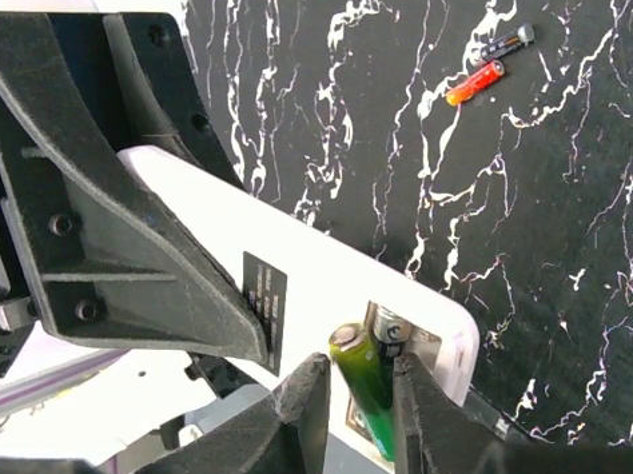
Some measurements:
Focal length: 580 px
Operator: Give me the side offset to the orange-red battery at (492, 71), measured from the fingertips. In centimeters, please. Leave out the unit. Use signs: + is right.
Robot: 7.4
Operator: how far to the green battery at (353, 354) from the fingertips
In centimeters, please. Leave out the unit.
Robot: 0.7
Operator: Determine the axial distance between the fingertips and the orange-red battery at (492, 71). In centimeters, please. Leave out the unit.
Robot: 24.8
